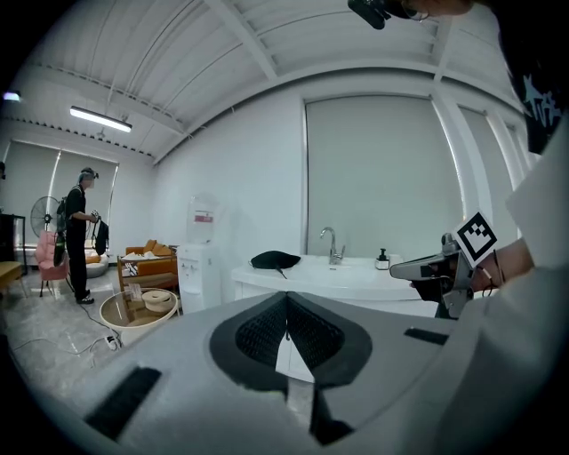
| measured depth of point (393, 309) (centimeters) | 40 |
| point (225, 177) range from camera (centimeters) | 149 |
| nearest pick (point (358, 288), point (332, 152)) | point (358, 288) |
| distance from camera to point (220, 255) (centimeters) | 140 |
